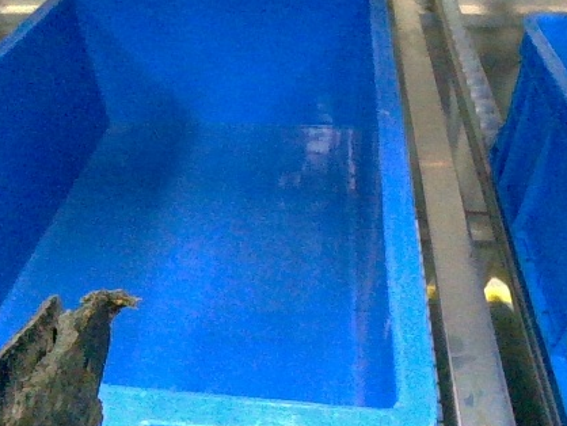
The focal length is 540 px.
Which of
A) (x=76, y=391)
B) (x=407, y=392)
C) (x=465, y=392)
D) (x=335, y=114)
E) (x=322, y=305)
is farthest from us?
(x=335, y=114)

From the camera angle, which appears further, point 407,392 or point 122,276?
point 122,276

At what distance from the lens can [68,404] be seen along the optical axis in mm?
88

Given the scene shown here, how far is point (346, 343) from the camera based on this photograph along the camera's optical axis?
459 millimetres

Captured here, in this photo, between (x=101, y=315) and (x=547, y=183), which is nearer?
(x=101, y=315)

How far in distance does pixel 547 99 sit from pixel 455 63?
0.29 meters

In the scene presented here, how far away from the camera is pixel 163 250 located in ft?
1.78

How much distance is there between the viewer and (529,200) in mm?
498

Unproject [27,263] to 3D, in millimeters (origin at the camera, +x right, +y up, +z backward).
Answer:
(-247, -49, -526)

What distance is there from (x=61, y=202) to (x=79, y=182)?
4.2 cm

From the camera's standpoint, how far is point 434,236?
18.48 inches

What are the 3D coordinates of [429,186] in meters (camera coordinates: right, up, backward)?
(0.142, 0.026, -0.522)

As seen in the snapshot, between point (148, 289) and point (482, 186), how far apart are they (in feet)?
1.15

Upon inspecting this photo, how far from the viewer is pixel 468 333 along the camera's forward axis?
39.3 centimetres

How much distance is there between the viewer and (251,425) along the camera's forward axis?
218 millimetres

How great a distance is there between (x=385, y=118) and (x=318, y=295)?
0.17 metres

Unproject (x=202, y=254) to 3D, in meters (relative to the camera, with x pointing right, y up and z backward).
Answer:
(-0.079, -0.041, -0.538)

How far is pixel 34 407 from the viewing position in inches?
3.11

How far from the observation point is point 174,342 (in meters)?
0.46

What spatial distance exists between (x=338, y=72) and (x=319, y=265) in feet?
0.86

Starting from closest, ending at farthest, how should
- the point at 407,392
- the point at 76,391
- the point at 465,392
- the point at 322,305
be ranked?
1. the point at 76,391
2. the point at 407,392
3. the point at 465,392
4. the point at 322,305

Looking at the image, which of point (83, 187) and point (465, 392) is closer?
point (465, 392)

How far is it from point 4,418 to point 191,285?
43.7cm
